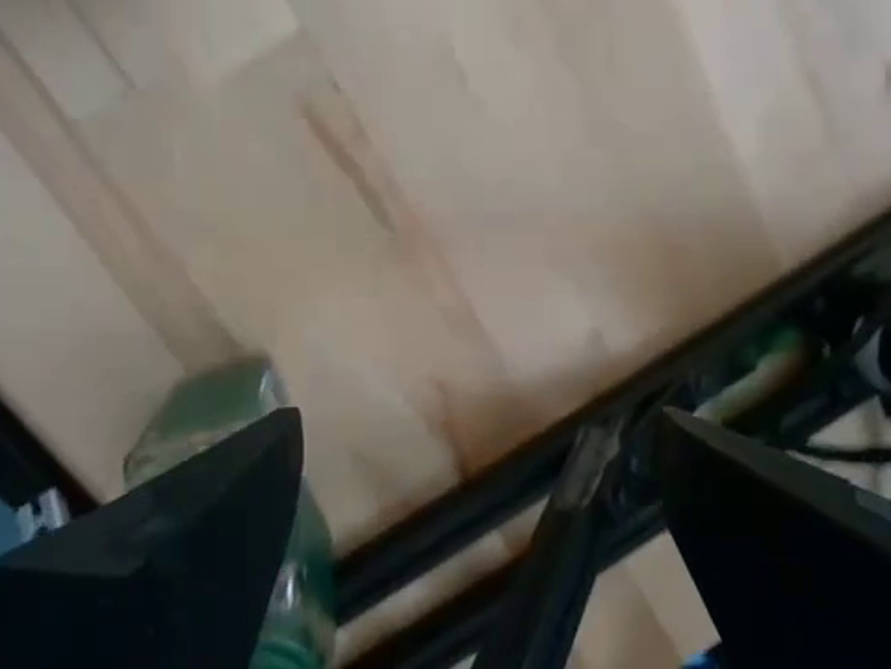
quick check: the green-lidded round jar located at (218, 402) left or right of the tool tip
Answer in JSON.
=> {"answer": "left"}
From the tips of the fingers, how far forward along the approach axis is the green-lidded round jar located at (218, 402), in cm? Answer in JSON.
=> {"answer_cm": 10.4}
